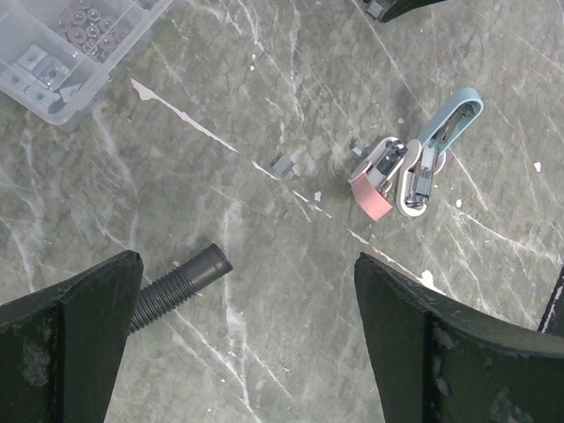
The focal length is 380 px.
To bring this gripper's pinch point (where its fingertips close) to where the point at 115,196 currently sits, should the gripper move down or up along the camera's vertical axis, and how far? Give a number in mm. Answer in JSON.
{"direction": "up", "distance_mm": 30}

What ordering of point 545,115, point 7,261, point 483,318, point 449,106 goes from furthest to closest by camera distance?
point 545,115, point 449,106, point 7,261, point 483,318

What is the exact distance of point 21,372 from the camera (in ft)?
0.239

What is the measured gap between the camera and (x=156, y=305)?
0.258 metres

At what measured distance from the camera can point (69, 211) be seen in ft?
0.879

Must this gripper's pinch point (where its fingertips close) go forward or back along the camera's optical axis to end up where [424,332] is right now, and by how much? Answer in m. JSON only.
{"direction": "back", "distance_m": 0.062}

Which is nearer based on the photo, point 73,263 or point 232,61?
point 73,263

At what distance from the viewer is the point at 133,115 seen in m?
0.289

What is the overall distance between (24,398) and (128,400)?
22.3cm

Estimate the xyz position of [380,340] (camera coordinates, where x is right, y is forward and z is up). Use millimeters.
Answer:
(30, 118, -40)

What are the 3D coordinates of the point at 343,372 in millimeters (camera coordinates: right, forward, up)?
(50, 315, -133)

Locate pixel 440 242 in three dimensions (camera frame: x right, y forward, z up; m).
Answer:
(0.145, 0.356, -0.029)

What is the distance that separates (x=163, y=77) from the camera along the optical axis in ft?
0.982

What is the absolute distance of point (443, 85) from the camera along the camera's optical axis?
37.8 cm

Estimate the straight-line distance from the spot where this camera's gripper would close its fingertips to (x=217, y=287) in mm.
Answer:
155

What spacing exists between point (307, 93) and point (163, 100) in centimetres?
12.3

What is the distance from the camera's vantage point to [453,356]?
7.4 cm

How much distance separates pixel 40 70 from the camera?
25.6 cm

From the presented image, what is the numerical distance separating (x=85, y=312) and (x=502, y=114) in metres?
0.424

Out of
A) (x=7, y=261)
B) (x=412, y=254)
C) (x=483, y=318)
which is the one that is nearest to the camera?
(x=483, y=318)

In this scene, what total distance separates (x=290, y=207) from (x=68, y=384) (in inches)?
9.43

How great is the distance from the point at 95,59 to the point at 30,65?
54mm

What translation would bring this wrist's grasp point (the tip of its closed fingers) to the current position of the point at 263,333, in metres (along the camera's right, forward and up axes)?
(0.000, 0.151, -0.078)

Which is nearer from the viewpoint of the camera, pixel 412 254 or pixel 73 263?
pixel 73 263

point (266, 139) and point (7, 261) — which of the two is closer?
point (7, 261)

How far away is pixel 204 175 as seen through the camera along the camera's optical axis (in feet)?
0.985

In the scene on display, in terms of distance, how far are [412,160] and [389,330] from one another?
0.253 m
